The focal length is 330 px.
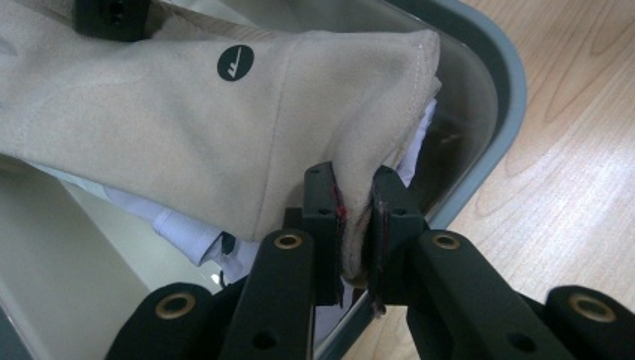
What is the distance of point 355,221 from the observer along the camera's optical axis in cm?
9.0

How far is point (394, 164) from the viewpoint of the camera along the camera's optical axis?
0.103m

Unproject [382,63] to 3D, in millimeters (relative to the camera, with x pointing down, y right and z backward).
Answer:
(-36, 20, -99)

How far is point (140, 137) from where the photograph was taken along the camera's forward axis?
0.102 metres

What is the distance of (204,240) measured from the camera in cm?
10.6

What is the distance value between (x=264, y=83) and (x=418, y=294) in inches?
2.98

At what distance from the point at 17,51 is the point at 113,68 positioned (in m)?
0.030

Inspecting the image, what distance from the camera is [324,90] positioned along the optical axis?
10.3 centimetres

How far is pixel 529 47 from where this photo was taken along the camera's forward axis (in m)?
0.194

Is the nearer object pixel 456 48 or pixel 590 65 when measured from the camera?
pixel 456 48

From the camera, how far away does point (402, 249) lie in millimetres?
76

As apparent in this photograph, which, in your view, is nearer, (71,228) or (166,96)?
(166,96)

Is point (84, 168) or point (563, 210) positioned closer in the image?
point (84, 168)

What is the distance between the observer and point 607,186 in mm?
166

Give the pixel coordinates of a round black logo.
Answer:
[234, 62]

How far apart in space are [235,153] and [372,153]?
0.043 meters

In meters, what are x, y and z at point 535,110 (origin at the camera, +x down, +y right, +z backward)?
(-0.040, 0.123, -0.183)

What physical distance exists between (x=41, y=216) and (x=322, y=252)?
18.8cm
